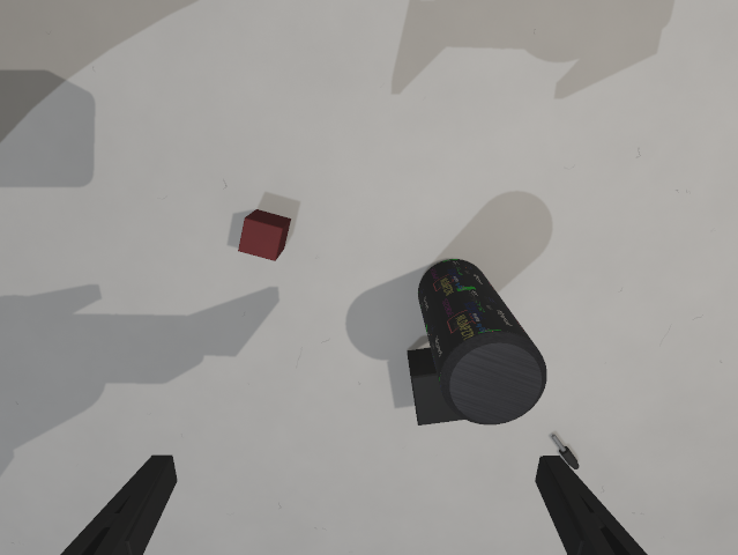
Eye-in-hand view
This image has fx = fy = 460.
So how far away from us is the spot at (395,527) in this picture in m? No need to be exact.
roughly 0.43m

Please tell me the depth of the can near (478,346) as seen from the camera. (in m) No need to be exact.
roughly 0.22m

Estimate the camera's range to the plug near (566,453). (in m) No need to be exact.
roughly 0.39m

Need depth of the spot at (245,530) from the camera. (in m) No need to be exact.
roughly 0.43m

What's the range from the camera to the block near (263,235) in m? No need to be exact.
roughly 0.31m

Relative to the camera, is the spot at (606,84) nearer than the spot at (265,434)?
yes

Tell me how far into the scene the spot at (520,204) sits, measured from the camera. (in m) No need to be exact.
roughly 0.33m

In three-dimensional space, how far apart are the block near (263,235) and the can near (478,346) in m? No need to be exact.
roughly 0.16m

